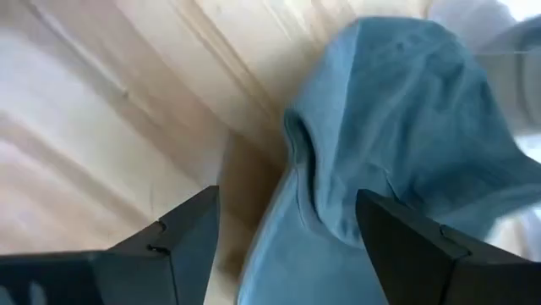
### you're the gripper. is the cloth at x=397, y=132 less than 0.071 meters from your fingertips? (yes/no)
no

